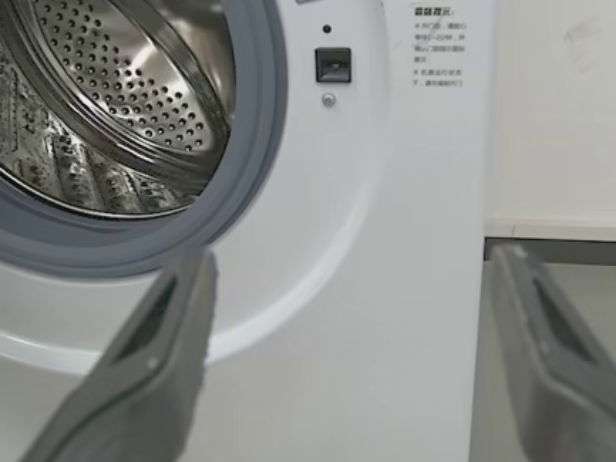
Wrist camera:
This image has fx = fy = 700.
| pixel 158,68 range from camera | 35.0 inches. |
| pixel 538,307 vs pixel 271,263 nearer | Pixel 538,307. |
| real distance pixel 538,307 to pixel 443,245 | 15.0 inches. |
| dist pixel 113,245 to pixel 158,68 | 15.8 inches. |
| closest to lens, pixel 443,245 or pixel 40,319 | Pixel 443,245. |
| pixel 113,245 camera distance | 21.7 inches. |
